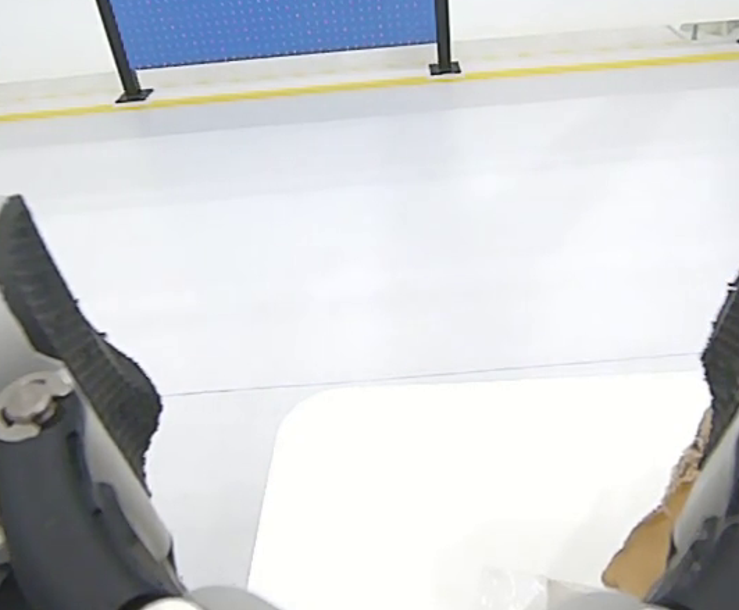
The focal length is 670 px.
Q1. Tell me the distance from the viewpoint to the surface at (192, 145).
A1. about 247 centimetres

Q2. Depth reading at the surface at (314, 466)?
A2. about 94 centimetres

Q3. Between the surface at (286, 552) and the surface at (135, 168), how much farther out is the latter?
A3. about 152 centimetres

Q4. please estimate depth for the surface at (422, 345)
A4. about 154 centimetres

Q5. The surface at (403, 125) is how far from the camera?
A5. about 247 centimetres

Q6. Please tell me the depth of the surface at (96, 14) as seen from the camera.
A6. about 274 centimetres

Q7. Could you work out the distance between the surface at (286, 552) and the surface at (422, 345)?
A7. about 76 centimetres

